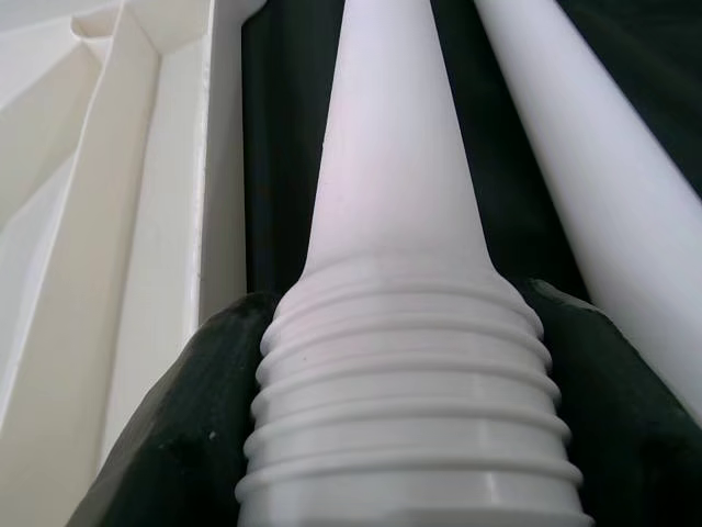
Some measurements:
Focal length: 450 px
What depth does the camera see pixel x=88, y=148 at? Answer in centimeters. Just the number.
16.3
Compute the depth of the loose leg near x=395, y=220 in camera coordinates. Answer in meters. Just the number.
0.080
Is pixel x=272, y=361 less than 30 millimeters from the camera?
no
